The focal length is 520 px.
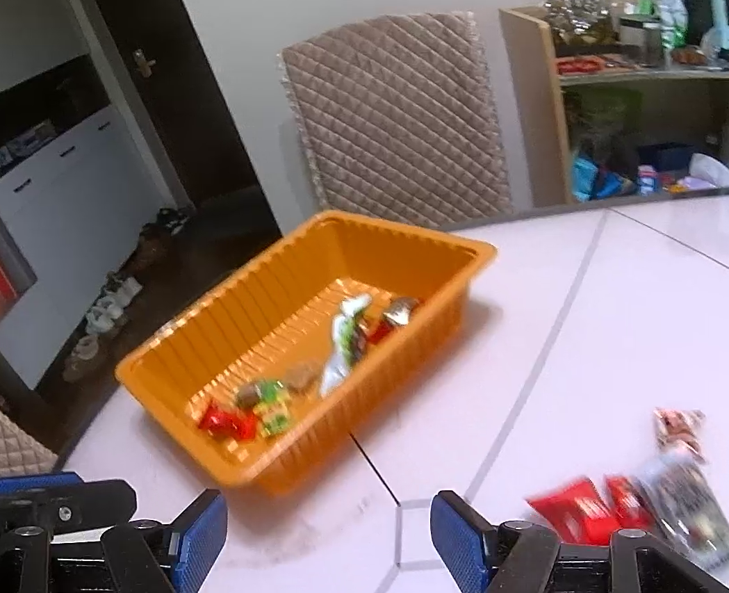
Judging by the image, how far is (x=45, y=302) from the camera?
2014 mm

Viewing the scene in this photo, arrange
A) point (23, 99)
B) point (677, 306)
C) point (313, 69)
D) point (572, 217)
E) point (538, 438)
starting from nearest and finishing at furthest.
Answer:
point (538, 438) → point (677, 306) → point (572, 217) → point (313, 69) → point (23, 99)

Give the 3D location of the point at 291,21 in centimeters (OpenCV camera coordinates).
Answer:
(-16.8, -69.7, 116.8)

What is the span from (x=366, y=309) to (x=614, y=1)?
1.085m

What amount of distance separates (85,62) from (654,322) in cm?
311.6

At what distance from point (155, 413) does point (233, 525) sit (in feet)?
0.324

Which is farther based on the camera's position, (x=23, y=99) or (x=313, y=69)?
(x=23, y=99)

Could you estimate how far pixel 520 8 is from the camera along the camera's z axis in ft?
3.554

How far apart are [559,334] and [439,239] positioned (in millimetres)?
127

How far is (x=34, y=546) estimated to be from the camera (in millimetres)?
68

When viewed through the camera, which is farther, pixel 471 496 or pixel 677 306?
pixel 677 306

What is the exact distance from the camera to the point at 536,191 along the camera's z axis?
127.7 centimetres

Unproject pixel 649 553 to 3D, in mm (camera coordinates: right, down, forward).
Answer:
(51, 42, 73)

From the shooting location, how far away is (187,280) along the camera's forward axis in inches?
94.41

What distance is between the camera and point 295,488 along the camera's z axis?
34.7 centimetres

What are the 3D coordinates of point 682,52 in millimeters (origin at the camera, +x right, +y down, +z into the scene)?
(664, -536, 852)

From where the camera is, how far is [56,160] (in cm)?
219.0

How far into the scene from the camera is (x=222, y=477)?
281mm

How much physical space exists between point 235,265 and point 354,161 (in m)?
1.360

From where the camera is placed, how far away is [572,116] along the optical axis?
1195mm

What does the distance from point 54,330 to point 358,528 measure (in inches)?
87.20

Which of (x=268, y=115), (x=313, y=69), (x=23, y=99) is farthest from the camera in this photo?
(x=23, y=99)

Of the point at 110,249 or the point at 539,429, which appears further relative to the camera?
the point at 110,249
